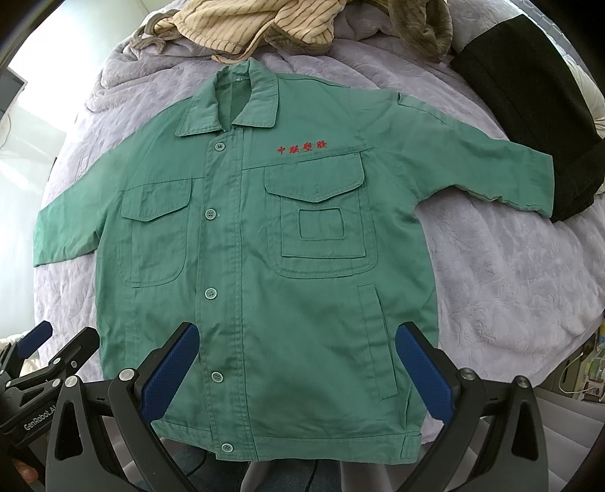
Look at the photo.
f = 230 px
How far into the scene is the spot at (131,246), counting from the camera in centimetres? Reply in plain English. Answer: The scene depth at the spot at (131,246) is 28.0 cm.
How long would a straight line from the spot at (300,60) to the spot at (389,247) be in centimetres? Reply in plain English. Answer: Between the spot at (300,60) and the spot at (389,247), the distance is 37.4 cm.
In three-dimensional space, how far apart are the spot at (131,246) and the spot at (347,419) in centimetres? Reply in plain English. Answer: Measured point to point, the spot at (131,246) and the spot at (347,419) are 37.0 cm apart.
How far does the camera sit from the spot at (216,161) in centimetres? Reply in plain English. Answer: As far as I can tell, the spot at (216,161) is 30.4 cm from the camera.
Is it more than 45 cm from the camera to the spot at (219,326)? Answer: no
